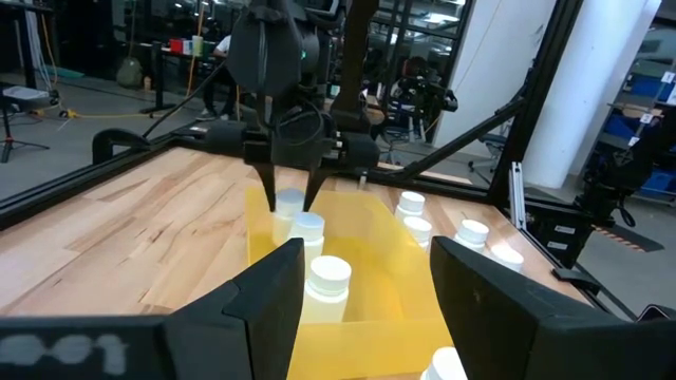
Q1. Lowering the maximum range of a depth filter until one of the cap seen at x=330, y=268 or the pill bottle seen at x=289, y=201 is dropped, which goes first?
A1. the pill bottle

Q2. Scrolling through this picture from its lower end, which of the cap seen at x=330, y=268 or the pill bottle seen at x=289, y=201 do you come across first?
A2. the cap

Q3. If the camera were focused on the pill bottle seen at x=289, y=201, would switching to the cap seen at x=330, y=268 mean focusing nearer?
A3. yes

